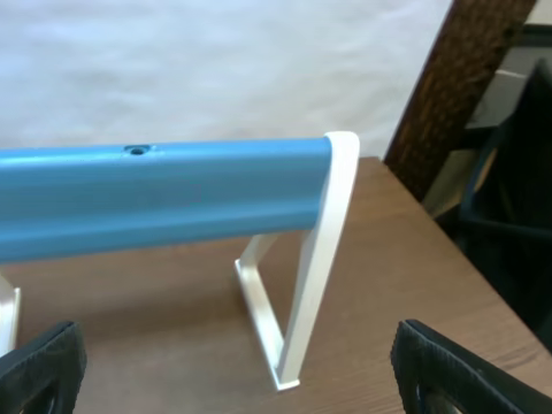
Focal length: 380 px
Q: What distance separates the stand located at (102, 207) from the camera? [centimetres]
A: 22.2 centimetres.
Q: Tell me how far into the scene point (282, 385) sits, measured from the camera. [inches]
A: 16.2 inches.
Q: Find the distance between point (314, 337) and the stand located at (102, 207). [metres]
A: 0.331 metres.
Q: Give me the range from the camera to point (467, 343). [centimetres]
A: 51.8 centimetres.
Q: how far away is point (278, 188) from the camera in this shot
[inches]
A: 10.5 inches.
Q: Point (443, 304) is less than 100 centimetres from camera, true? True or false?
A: True.
